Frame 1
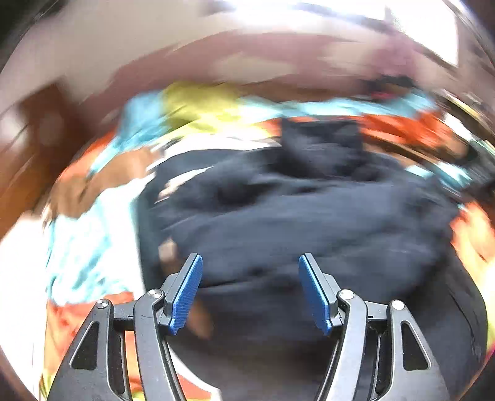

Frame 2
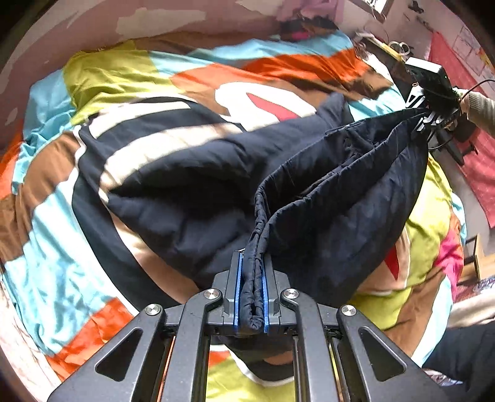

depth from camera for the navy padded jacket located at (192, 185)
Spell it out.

twenty-one centimetres

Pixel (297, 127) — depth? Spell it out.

twenty-seven centimetres

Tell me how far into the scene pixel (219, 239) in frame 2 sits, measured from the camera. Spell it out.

twenty-one centimetres

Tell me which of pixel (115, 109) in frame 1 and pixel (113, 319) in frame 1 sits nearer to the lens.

pixel (113, 319) in frame 1

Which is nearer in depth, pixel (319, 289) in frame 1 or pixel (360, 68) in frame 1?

pixel (319, 289) in frame 1

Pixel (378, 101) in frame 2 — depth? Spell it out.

fifty-nine centimetres

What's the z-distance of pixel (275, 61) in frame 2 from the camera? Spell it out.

forty-nine centimetres

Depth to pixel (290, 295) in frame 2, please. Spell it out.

seven centimetres

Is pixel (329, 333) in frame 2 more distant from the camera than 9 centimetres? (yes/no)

no

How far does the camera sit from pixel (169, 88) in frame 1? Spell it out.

fifty-four centimetres

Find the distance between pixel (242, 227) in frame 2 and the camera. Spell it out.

twenty-three centimetres

